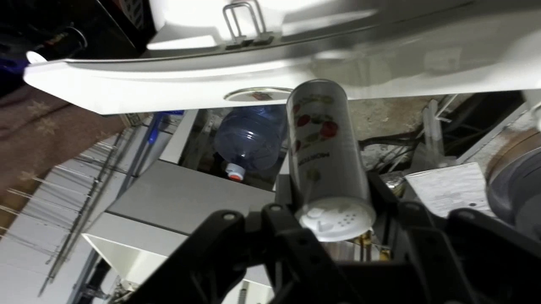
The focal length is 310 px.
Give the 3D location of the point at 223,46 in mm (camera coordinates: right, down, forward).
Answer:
(-54, -117, 339)

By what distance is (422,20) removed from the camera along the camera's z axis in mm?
228

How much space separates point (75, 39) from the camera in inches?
15.39

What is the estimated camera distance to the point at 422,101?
1052 millimetres

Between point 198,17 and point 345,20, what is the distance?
0.16 meters

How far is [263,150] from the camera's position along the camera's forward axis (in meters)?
1.32

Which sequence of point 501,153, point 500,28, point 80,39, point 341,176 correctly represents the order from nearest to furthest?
point 341,176
point 500,28
point 80,39
point 501,153

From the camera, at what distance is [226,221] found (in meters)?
0.11

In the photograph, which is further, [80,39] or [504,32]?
[80,39]

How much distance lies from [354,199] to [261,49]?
20.0 cm

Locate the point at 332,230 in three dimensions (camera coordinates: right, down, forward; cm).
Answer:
(2.9, 3.7, 15.0)

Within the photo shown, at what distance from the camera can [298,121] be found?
17.3cm

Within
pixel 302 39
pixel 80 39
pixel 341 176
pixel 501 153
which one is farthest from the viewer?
pixel 501 153

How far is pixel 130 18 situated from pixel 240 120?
3.045 feet

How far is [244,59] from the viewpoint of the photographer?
30.0cm

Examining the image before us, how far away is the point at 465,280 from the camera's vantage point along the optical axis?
0.08 m

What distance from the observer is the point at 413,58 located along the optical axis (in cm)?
25.3

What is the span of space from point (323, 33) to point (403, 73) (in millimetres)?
79

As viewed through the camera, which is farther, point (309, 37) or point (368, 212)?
point (309, 37)

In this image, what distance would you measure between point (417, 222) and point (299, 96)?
10.0cm

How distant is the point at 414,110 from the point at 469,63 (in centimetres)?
90.0

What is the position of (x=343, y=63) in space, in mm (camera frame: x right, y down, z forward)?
(62, -79, 271)

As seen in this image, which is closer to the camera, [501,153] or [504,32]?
[504,32]
